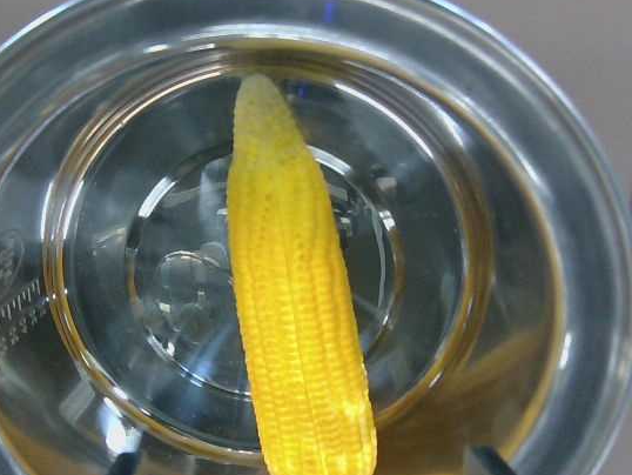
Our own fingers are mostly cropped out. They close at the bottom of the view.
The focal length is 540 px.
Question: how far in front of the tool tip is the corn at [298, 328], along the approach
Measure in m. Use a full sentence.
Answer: Along the gripper's pointing direction, the corn at [298, 328] lies ahead of the fingertips by 0.046 m.

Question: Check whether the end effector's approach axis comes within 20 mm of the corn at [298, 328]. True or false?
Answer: false

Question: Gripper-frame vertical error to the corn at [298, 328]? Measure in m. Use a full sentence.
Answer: In the tool frame, the vertical correction needed to align with the corn at [298, 328] is 0.031 m up.

